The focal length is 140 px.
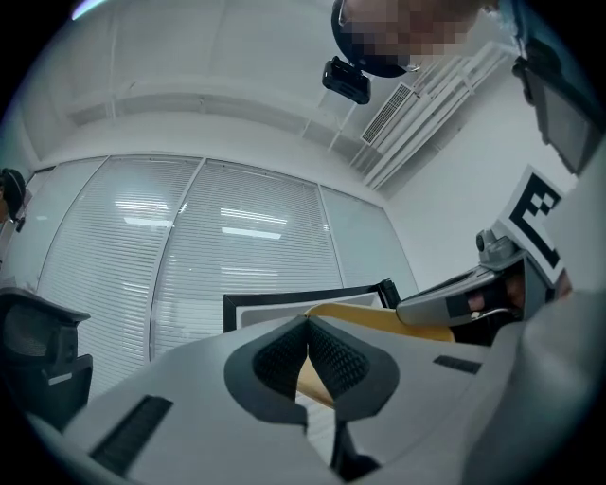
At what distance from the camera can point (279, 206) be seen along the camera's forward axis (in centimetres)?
104.5

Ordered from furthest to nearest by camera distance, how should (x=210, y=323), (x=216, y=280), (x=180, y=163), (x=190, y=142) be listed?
1. (x=190, y=142)
2. (x=180, y=163)
3. (x=216, y=280)
4. (x=210, y=323)

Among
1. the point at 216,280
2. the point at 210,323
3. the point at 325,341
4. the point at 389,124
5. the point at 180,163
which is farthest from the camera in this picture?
the point at 389,124

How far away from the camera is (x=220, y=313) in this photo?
1.909 feet

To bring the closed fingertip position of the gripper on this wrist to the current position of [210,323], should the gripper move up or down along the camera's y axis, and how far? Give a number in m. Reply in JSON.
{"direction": "down", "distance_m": 0.310}

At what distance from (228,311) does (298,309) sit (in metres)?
0.135

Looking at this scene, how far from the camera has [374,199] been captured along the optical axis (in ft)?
5.877

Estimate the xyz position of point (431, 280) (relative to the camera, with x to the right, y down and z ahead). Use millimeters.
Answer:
(1398, 399, 1257)

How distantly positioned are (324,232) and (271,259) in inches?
19.01

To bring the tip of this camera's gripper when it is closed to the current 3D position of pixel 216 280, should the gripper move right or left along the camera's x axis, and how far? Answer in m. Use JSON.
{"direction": "left", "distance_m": 0.452}

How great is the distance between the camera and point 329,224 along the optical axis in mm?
1154

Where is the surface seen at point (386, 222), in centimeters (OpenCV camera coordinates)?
(103.0, -28.6, 164.8)

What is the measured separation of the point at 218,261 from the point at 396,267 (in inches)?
60.07

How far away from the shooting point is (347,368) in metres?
0.061

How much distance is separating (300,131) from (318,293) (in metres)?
2.391

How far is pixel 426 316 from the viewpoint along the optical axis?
98 millimetres

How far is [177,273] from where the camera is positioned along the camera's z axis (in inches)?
22.43

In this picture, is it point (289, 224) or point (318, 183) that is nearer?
point (289, 224)

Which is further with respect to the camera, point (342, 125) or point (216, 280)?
point (342, 125)

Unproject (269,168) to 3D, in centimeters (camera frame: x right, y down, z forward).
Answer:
(-32.0, -69.4, 118.4)

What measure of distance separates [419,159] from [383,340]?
97.56 inches

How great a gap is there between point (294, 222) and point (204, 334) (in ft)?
2.851

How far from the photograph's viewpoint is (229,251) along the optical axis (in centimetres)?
74.1

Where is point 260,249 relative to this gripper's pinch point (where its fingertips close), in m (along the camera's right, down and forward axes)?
(-0.268, -0.025, 0.716)

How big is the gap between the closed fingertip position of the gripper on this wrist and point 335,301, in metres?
0.231

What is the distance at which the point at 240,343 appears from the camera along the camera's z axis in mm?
65

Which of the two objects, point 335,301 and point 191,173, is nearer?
point 335,301
